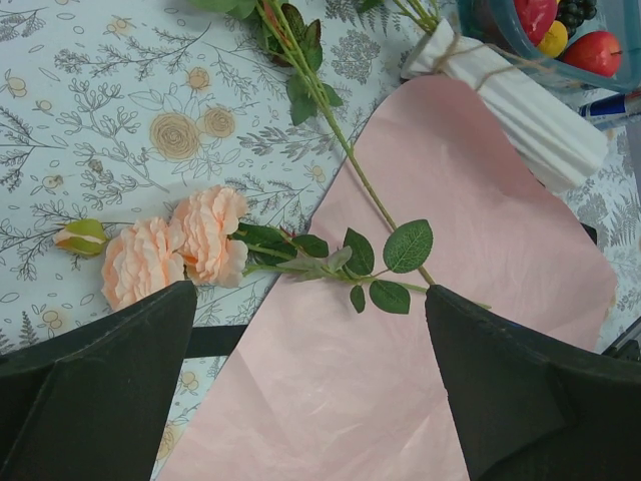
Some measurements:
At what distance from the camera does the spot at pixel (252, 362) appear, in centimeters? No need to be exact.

34 centimeters

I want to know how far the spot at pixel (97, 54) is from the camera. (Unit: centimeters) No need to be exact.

29 centimeters

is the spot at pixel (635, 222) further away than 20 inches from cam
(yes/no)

Yes

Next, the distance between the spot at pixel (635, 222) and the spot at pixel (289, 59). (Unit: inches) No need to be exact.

31 inches

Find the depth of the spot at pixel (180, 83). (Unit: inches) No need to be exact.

13 inches

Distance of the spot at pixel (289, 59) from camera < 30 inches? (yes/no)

Yes

